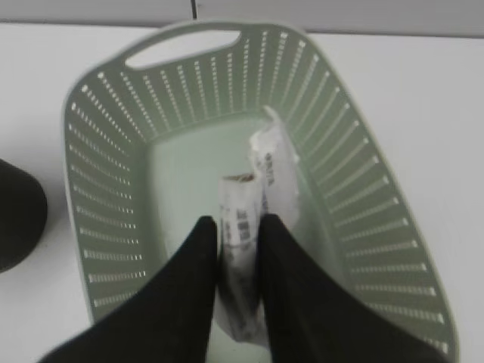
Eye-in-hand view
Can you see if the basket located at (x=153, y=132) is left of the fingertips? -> Yes
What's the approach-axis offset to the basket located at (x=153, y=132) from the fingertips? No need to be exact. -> About 15cm
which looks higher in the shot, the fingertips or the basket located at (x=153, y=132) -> The basket located at (x=153, y=132)
